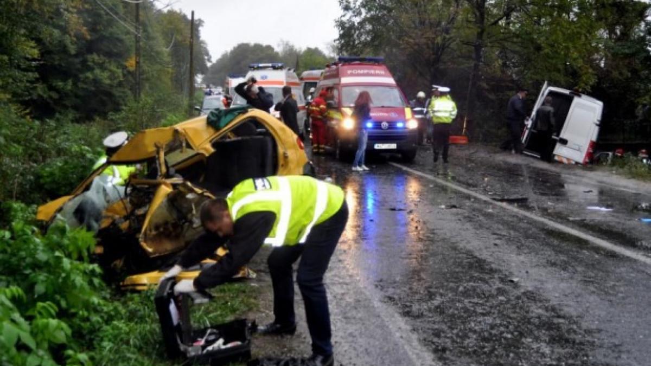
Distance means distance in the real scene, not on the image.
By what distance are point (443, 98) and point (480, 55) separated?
8.06m

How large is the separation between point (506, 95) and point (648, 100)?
6176 mm

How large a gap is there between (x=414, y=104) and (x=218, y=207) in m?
16.1

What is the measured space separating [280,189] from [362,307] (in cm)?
182

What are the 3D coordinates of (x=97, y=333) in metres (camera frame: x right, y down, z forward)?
(-1.61, 1.07, 4.46)

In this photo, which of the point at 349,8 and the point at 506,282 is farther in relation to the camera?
the point at 349,8

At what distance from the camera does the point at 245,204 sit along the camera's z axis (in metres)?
3.93

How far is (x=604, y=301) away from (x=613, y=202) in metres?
5.58

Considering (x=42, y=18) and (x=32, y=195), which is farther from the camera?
(x=42, y=18)

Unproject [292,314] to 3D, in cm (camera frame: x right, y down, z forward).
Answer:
(-26, 102, 490)

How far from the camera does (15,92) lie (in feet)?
46.6

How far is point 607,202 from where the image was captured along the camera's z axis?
1057cm

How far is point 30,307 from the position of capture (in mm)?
3938

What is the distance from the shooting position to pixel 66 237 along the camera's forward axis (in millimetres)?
4449

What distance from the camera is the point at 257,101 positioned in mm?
13211

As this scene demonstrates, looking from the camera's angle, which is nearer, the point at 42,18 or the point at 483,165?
the point at 483,165

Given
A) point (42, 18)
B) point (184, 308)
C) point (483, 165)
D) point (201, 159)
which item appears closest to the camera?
point (184, 308)

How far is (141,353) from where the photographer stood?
430 cm

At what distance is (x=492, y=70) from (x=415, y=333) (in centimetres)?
2016

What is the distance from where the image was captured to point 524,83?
2227 centimetres

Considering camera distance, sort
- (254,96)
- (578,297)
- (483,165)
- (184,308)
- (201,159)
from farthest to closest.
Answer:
1. (483,165)
2. (254,96)
3. (201,159)
4. (578,297)
5. (184,308)

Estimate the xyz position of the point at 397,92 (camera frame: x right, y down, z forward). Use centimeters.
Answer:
(186, -231, 1612)

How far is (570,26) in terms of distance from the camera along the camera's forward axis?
19422 mm
